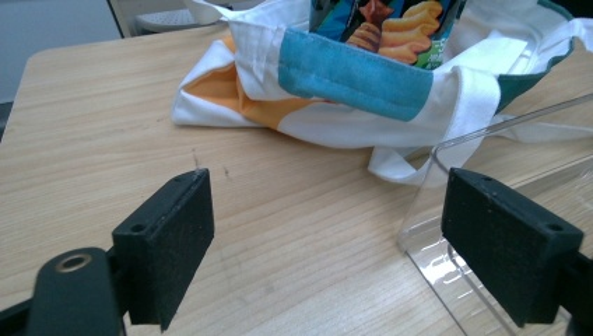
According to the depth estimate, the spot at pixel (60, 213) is 8 in from the camera.
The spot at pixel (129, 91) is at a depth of 13 in.
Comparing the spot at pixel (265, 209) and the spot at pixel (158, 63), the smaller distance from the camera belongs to the spot at pixel (265, 209).
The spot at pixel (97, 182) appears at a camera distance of 9 in.
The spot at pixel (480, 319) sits 7 in from the camera.
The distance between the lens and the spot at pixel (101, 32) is 46 in.
